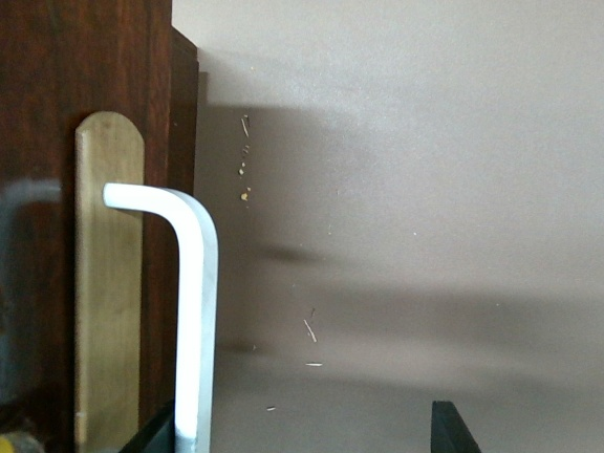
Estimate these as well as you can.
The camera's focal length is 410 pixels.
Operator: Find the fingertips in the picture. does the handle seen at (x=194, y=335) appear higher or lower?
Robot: higher
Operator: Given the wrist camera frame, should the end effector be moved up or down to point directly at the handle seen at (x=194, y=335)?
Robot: up
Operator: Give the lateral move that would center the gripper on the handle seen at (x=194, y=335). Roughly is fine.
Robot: left 3 centimetres
